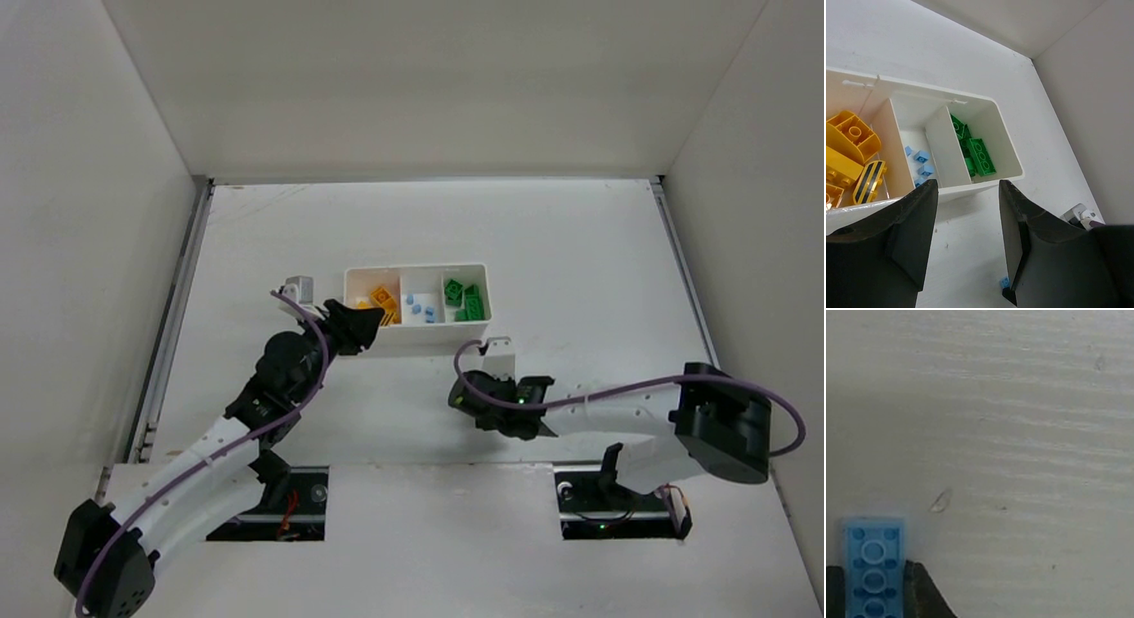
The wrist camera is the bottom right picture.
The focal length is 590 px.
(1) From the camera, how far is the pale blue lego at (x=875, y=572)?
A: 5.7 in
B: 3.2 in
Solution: A: 5.7 in
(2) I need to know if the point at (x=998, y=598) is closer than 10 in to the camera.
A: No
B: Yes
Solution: B: Yes
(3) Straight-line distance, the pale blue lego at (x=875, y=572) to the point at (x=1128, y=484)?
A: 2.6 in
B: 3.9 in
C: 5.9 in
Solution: A: 2.6 in
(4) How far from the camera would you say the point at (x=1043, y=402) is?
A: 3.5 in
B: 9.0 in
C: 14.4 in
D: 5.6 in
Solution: D: 5.6 in
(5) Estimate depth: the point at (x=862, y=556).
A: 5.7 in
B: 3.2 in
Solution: A: 5.7 in
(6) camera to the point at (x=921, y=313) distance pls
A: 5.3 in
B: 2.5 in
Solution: A: 5.3 in
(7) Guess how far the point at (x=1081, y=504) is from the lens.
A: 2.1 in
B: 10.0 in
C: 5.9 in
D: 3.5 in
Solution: C: 5.9 in
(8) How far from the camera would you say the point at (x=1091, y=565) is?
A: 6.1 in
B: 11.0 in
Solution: A: 6.1 in
